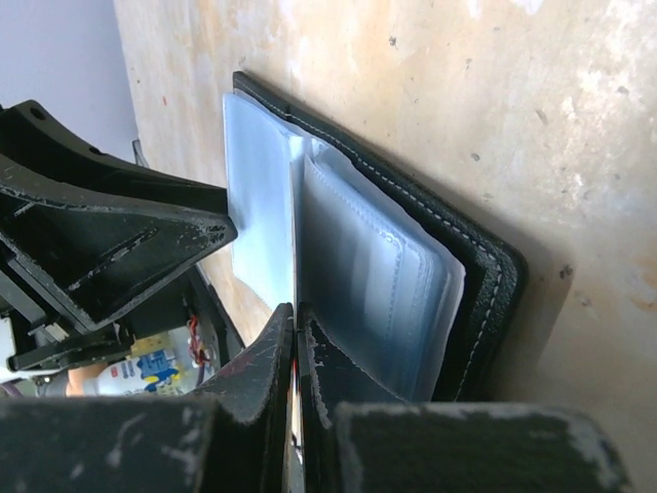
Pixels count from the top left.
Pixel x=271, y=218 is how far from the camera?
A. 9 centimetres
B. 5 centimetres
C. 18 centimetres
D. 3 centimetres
C

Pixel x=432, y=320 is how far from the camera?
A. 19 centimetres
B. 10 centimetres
B

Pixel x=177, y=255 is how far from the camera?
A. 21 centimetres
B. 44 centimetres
A

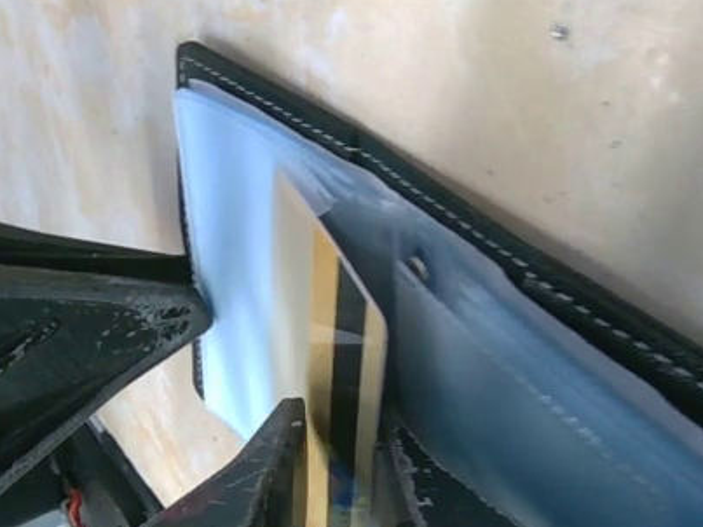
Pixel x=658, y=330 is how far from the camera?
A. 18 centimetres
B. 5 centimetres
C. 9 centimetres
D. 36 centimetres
C

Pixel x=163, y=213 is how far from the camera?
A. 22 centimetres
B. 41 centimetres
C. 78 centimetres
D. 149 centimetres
A

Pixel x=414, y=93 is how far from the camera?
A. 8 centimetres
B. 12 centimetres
B

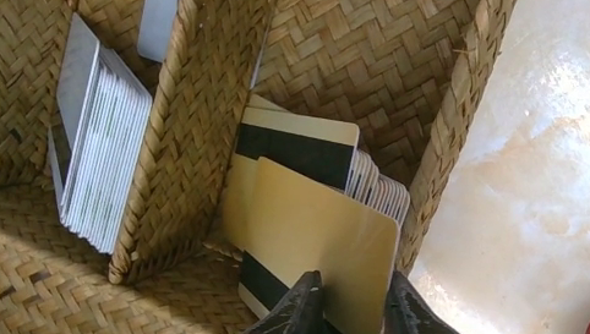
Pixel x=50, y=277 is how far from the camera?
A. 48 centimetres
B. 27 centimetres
B

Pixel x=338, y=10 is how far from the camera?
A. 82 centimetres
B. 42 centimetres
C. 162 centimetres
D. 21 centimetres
D

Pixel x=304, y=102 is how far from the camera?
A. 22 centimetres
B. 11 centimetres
A

